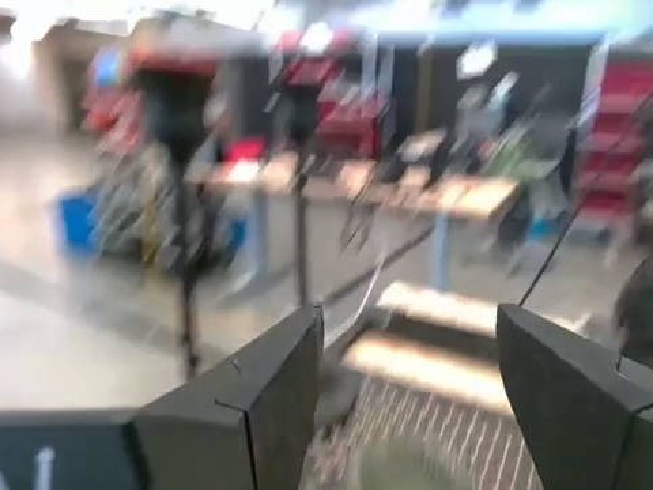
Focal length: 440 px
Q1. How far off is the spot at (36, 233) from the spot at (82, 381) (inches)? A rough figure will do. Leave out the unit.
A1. 94

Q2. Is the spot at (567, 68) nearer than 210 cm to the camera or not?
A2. no

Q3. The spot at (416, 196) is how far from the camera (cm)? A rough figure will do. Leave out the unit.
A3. 195

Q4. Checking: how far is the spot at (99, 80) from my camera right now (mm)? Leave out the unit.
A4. 2833

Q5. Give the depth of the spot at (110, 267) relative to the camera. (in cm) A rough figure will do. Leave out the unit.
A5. 319

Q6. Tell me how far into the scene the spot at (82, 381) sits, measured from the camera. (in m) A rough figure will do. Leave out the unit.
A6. 1.98

